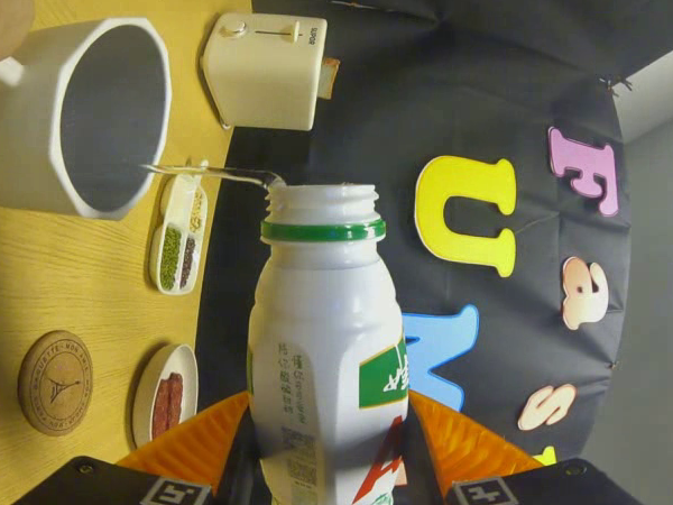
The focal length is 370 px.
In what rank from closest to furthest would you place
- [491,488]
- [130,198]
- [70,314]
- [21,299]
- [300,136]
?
[491,488] → [130,198] → [21,299] → [70,314] → [300,136]

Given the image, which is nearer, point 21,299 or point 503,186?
point 21,299

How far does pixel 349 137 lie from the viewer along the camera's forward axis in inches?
33.02

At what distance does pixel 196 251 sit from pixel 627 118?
1.670m

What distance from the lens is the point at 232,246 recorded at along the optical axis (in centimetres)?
77.7

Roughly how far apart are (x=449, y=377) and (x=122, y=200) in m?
0.885

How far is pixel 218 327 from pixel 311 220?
747 millimetres

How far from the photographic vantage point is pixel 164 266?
0.390 m

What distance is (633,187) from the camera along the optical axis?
105.9cm

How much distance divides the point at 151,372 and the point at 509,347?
0.853 metres

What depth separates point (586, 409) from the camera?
0.914 meters

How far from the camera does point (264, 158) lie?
2.656 ft

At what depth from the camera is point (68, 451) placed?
0.187m

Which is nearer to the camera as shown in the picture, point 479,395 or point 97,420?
point 97,420

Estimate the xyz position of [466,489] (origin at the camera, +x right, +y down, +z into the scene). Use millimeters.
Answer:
(31, 65, 66)

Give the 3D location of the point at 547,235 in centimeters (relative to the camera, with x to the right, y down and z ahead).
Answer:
(59.0, -5.5, 90.6)

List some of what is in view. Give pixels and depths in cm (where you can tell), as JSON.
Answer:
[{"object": "cup", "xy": [42, 118]}, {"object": "bottle", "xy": [328, 359], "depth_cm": 9.4}]

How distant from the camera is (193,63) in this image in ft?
1.348
